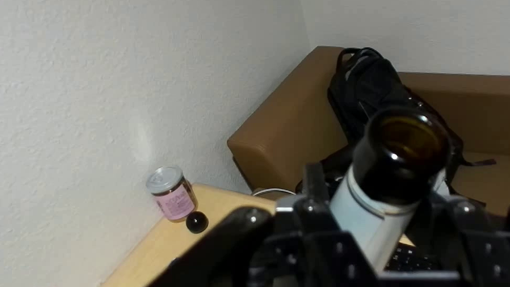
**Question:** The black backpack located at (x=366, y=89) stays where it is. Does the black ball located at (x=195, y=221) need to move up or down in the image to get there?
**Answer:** up

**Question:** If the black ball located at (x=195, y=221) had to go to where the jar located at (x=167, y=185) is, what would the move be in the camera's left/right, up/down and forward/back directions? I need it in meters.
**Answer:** left: 0.061 meters, then up: 0.083 meters, then back: 0.007 meters

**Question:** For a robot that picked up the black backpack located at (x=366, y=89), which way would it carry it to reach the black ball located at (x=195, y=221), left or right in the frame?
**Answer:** left

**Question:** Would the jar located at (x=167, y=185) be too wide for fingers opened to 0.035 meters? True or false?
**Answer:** true

